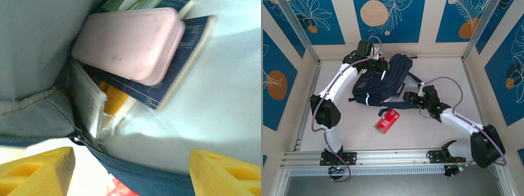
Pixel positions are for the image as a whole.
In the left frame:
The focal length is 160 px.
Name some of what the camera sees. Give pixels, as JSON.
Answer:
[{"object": "dark blue book", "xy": [183, 69]}, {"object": "pink case", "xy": [128, 40]}]

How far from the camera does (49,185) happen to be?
0.07 meters

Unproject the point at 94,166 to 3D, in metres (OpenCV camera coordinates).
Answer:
(-0.068, 0.134, 0.313)

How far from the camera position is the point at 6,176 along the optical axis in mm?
61

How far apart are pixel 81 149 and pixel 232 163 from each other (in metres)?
0.34

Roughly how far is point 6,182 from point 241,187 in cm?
8.5

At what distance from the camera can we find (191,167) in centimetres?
9.2

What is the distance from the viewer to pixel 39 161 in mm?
72

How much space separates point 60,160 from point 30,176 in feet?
0.06

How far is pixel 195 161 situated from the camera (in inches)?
3.40

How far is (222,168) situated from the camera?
0.07m

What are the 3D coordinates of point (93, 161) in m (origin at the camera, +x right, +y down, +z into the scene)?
(-0.071, 0.126, 0.319)

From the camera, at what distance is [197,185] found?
8.4 cm

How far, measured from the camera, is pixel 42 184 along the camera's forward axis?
6.4cm
